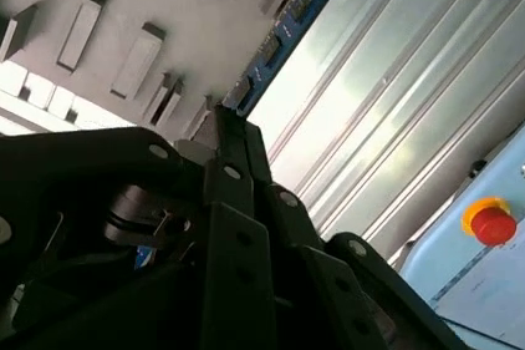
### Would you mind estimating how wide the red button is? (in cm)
2.9

